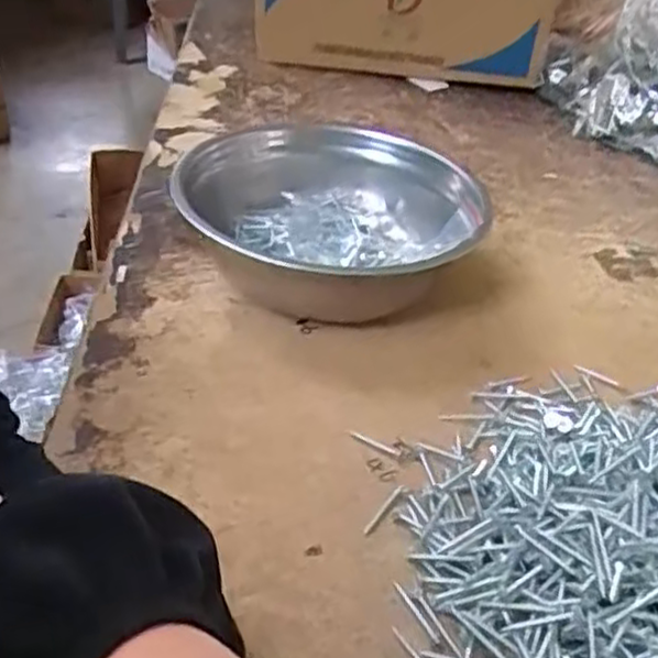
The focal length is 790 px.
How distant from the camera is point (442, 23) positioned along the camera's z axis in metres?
0.91

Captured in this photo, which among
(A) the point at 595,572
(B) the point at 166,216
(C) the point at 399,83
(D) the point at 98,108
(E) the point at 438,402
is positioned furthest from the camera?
(D) the point at 98,108

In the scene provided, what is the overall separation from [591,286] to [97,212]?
1662 millimetres

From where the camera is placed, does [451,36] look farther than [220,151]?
Yes

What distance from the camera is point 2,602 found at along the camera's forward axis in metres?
0.22

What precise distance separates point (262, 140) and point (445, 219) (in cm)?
14.6

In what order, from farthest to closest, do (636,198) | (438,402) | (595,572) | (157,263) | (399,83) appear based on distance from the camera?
(399,83), (636,198), (157,263), (438,402), (595,572)

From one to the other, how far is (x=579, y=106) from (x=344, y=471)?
581 mm

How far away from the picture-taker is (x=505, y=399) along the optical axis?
1.506 ft

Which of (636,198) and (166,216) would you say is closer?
(166,216)

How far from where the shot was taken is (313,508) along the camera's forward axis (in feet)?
1.28

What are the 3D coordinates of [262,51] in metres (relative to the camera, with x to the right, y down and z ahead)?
(-0.075, -0.313, 0.887)

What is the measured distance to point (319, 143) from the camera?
596 millimetres

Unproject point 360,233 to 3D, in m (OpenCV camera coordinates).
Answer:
(0.022, -0.066, 0.550)

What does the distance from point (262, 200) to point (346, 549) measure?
0.29 meters

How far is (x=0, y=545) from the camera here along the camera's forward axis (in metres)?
0.23

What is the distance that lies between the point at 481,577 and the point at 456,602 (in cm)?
1.7

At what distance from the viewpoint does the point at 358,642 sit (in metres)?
0.34

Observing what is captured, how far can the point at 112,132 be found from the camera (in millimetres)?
2532

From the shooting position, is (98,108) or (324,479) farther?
(98,108)

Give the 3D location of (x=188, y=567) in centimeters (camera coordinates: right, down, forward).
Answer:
(-4.4, 7.5, 25.2)

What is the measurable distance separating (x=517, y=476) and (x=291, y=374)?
5.80 inches

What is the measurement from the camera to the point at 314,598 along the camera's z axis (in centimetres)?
34.9
